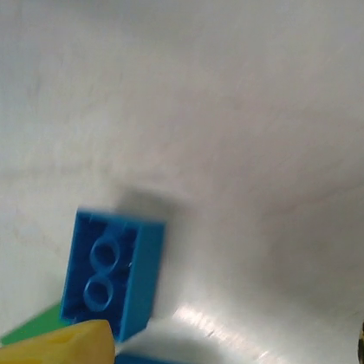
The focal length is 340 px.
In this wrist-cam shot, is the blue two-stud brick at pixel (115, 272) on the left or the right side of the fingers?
Left.
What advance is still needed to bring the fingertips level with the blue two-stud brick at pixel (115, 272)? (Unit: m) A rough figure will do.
0.04 m.
